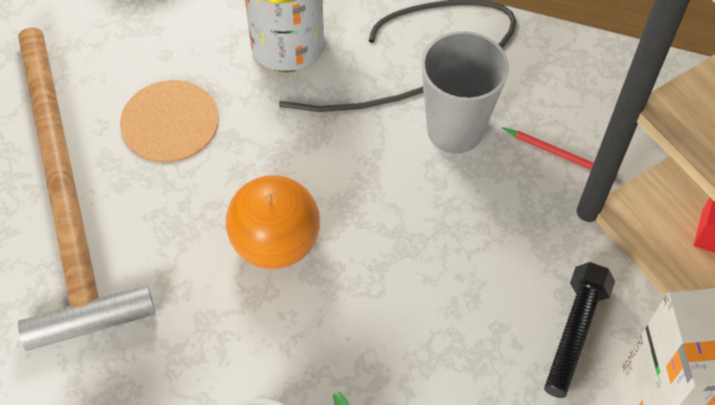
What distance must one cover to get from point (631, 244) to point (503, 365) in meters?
0.163

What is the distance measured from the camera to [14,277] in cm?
90.1

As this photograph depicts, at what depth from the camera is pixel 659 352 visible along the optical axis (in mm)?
727

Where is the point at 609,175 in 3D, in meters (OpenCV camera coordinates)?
(0.213, -0.022, 0.865)

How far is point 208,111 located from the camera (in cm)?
98.8

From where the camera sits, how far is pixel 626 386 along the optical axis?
2.659 feet

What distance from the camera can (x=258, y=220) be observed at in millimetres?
849

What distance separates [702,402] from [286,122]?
18.56 inches

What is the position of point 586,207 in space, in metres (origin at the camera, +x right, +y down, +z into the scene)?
(0.205, 0.004, 0.915)

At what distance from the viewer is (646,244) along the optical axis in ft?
2.980

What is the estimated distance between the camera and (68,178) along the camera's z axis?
928 millimetres

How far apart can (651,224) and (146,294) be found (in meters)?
0.449

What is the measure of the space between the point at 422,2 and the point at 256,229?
1.148 feet

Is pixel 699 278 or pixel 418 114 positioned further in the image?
pixel 418 114

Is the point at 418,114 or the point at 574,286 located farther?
the point at 418,114

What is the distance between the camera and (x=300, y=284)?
899mm

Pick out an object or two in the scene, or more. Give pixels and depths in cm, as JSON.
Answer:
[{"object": "hammer", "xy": [67, 223], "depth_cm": 90.0}, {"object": "pen", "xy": [551, 148], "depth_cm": 96.5}]

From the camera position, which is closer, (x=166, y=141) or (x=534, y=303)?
(x=534, y=303)
